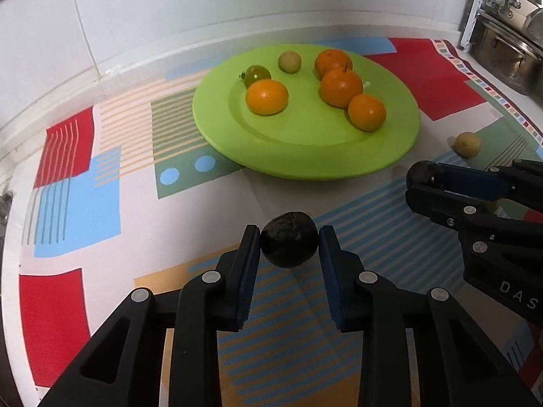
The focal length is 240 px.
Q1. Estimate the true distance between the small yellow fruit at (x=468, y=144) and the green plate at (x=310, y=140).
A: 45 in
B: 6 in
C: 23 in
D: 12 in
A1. B

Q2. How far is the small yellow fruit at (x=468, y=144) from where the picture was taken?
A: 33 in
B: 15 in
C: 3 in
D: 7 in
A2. D

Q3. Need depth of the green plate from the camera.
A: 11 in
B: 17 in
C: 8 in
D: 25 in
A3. C

